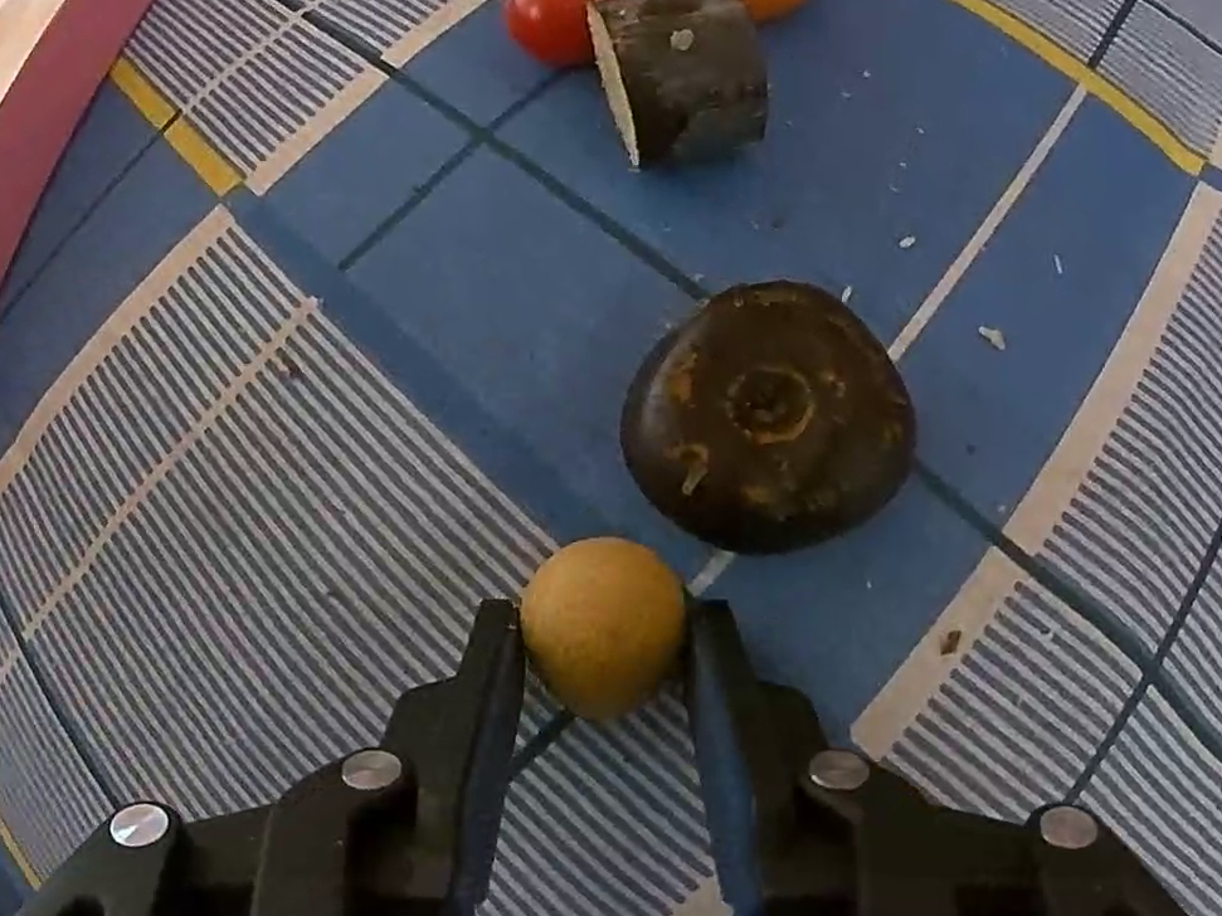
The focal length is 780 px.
- Scanning the photo from top to bottom, which of the small tan round fruit located at [603, 627] or the red tomato located at [556, 6] would you reach last?
- The small tan round fruit.
- Trimming the picture strip by strip from its top, does the red tomato located at [556, 6] survive longer than the small tan round fruit located at [603, 627]?
- No.
